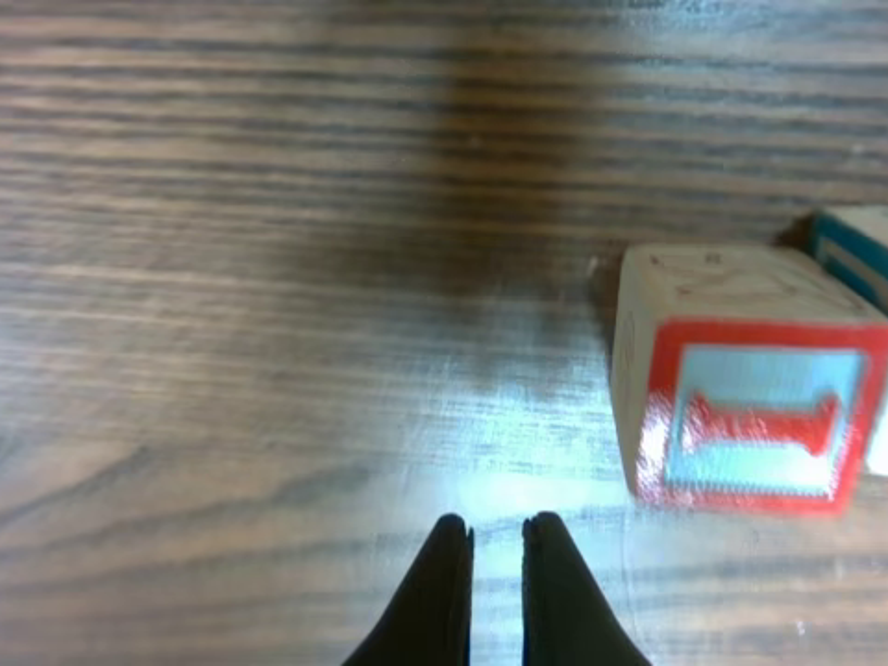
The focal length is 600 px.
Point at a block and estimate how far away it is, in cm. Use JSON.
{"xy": [752, 343], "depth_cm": 7.4}
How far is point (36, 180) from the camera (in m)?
0.104
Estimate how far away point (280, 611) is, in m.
0.146
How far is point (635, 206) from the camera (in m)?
0.097
